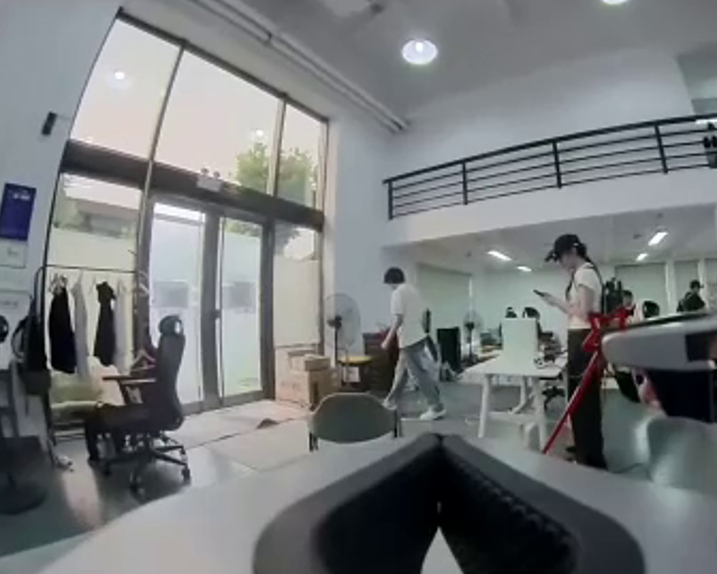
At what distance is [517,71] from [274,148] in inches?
159.43

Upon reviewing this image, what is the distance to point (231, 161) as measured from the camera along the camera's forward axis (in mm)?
3921

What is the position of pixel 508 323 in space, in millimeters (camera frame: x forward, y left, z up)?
(2236, -1118, -281)

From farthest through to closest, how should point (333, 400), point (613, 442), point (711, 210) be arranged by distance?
1. point (711, 210)
2. point (613, 442)
3. point (333, 400)

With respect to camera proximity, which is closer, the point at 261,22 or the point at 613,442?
the point at 613,442

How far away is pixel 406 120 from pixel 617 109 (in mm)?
3674

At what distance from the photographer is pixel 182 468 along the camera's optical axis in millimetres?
2173

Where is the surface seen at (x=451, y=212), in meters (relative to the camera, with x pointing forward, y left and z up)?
(4.855, -1.433, 1.191)

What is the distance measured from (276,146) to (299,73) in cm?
112.7

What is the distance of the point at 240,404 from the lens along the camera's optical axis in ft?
12.612

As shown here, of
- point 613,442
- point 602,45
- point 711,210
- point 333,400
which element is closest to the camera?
point 333,400

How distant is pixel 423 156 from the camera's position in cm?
533.2

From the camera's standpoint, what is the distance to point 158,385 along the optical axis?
2198 millimetres

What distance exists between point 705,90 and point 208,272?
26.449 ft

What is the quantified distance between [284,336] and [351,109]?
3.842 meters

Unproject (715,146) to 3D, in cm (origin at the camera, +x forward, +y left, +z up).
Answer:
(268.8, -510.1, 214.5)

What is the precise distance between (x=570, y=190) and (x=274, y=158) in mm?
4167

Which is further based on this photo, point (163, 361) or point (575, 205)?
point (575, 205)

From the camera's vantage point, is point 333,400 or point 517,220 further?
point 517,220

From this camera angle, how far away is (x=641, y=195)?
3068 millimetres

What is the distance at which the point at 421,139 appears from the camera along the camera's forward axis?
540.4 cm

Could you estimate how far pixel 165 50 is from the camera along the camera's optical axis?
124.03 inches

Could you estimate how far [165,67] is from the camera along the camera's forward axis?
125.18 inches
